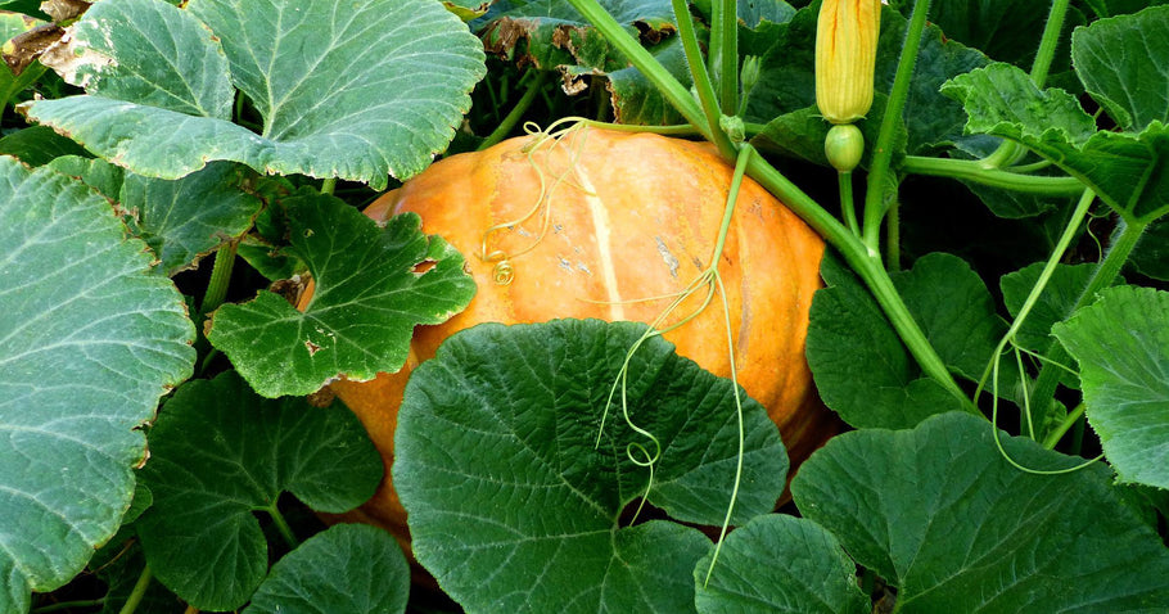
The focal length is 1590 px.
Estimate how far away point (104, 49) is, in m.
1.18
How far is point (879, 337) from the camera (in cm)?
130.7
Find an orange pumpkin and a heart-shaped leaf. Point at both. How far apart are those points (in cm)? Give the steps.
Orange pumpkin: at (613, 263), depth: about 125.0 cm
Heart-shaped leaf: at (343, 301), depth: about 121.8 cm
Gap in the image plane: about 20.9 cm
Depth gap = 125.0 - 121.8 = 3.2 cm
Distance = sqrt(gap in the image plane^2 + depth gap^2) = sqrt(20.9^2 + 3.2^2) = 21.1 cm
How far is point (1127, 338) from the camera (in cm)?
111.9
